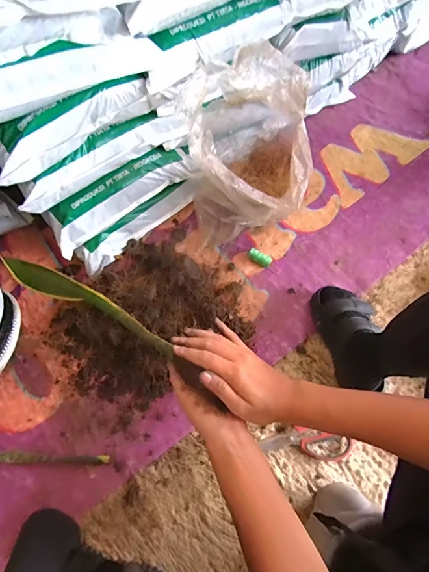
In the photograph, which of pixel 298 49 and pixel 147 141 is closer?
pixel 147 141

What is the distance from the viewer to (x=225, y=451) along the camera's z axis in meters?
0.391

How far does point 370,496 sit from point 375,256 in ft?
1.568

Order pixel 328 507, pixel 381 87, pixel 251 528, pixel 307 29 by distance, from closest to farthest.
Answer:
pixel 251 528 < pixel 328 507 < pixel 307 29 < pixel 381 87

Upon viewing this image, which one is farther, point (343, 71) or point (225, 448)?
point (343, 71)

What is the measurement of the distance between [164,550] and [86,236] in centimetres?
57.9

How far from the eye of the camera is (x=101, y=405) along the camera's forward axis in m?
0.687

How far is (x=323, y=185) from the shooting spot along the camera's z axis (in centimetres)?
91.0

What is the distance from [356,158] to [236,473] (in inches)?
33.36

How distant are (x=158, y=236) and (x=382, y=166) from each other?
583 millimetres

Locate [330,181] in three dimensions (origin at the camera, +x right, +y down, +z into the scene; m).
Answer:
(0.290, -0.261, 0.915)

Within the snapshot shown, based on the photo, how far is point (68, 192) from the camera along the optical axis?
685 mm

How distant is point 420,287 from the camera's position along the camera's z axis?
2.599 feet

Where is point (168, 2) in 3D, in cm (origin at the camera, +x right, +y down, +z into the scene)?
(-7.0, -43.0, 55.7)

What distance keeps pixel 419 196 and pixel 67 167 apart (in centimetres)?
79.1

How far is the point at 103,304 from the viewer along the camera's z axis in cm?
57.6

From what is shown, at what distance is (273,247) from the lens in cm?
83.2

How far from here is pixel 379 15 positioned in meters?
0.910

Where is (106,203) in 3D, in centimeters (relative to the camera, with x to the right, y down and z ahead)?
(-21.6, -16.5, 73.5)

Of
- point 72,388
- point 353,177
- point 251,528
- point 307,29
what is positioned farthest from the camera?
point 353,177

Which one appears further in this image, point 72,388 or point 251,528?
point 72,388

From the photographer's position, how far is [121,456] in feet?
2.138

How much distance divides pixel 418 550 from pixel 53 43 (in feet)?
2.596
